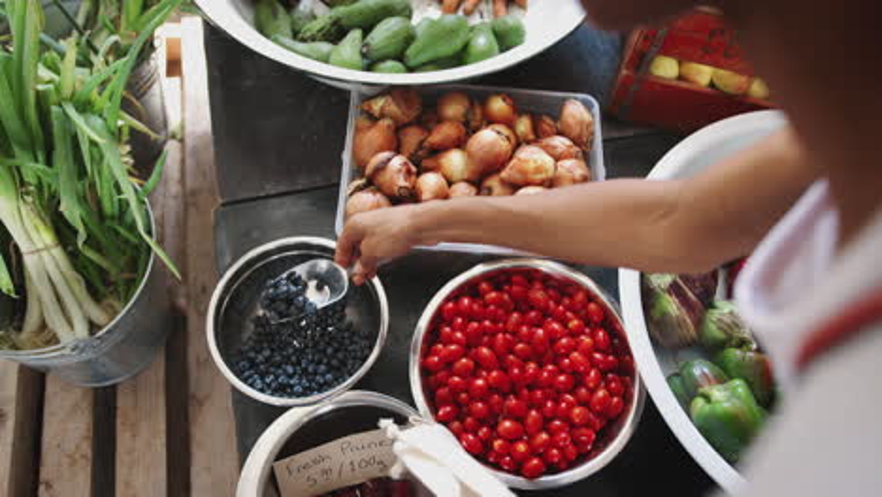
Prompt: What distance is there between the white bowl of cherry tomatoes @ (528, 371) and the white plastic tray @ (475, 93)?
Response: around 0.45 meters

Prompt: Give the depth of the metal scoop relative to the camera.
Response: around 1.32 meters

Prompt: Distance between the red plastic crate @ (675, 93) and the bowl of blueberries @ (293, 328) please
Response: around 0.66 meters

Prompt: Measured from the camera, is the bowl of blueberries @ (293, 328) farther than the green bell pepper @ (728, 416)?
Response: yep

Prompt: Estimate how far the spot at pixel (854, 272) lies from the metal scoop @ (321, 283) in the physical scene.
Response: around 0.85 meters

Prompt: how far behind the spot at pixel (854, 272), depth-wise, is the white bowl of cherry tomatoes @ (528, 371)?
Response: around 0.63 meters

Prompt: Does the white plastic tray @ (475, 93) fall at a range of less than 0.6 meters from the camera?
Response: nope

